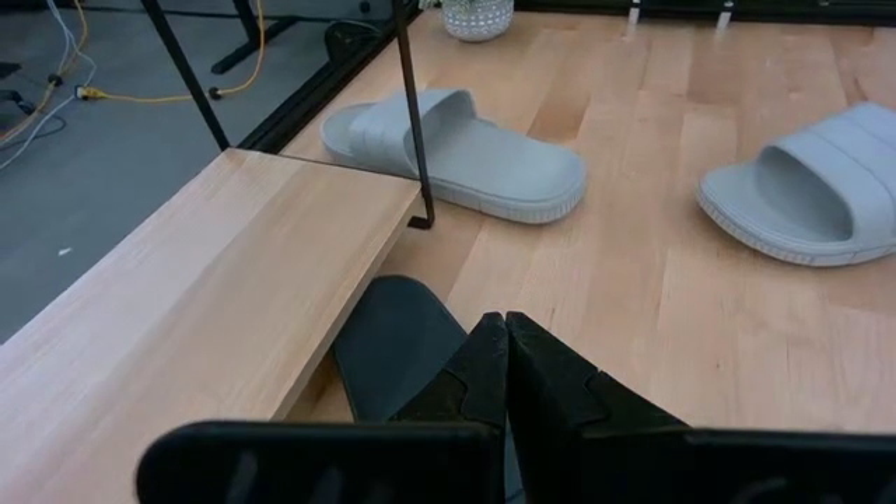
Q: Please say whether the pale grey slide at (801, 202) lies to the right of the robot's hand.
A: yep
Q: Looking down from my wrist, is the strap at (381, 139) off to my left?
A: yep
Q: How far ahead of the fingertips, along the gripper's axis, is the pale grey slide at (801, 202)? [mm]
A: 218 mm
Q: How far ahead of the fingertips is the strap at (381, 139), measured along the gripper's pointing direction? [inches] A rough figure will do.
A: 12 in
